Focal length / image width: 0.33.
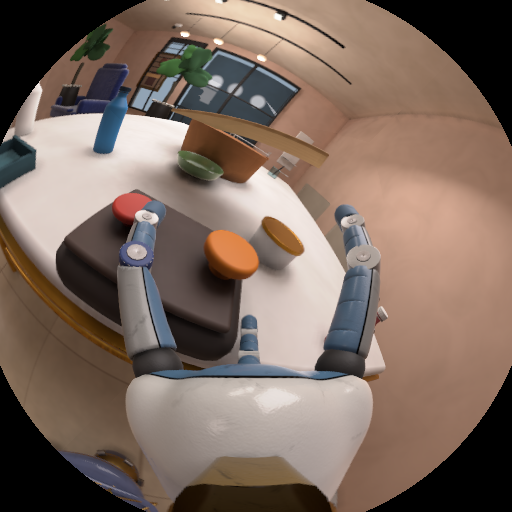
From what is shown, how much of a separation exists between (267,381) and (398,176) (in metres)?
2.08

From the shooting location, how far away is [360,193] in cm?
165.5

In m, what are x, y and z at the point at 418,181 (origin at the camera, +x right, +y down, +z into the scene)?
(1.524, -0.699, 0.927)

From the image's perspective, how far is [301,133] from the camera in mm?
2595

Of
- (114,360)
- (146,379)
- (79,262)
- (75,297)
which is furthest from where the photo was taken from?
(114,360)

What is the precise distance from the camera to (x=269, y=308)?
266 mm

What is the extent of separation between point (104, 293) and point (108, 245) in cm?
3.7

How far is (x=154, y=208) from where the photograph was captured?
9.5 cm

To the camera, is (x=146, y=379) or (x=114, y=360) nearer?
(x=146, y=379)

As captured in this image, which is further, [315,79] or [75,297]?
[315,79]

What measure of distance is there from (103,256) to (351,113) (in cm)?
444.8

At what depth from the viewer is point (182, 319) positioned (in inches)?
4.44

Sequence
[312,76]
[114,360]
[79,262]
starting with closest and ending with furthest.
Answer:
[79,262]
[114,360]
[312,76]

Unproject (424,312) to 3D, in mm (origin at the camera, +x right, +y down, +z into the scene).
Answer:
(1064, 357, 630)

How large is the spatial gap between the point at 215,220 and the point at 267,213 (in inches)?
11.76

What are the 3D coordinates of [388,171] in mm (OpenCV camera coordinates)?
(1512, -964, 1319)

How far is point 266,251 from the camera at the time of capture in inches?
13.15

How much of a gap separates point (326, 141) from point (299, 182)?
1284mm

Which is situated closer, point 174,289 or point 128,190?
point 174,289

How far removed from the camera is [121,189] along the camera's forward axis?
9.12 inches

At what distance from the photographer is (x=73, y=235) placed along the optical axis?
0.07 metres

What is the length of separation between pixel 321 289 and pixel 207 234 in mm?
367

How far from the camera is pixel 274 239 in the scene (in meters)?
0.31
